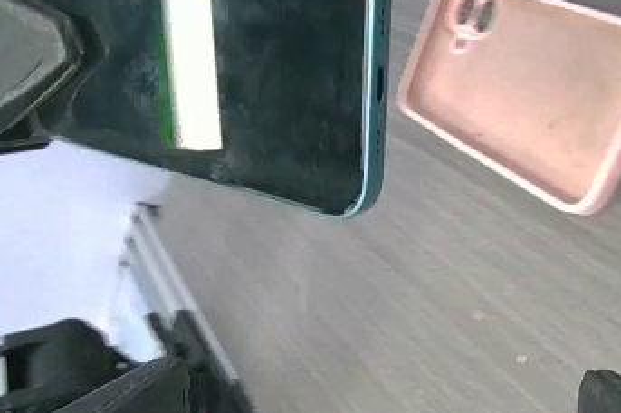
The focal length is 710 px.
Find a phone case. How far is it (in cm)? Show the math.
Location: (542, 86)
Endpoints: (489, 167), (567, 4)
Size in the image = sqrt((567 - 489)**2 + (167 - 4)**2) = 181 px
Physical size ~ 7.8 cm
Distance = focal length * physical size / size in the image = 710 * 7.8 / 181 = 30.6 cm
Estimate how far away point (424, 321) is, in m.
0.367
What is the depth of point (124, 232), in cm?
80.4
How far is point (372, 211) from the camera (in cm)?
41.6
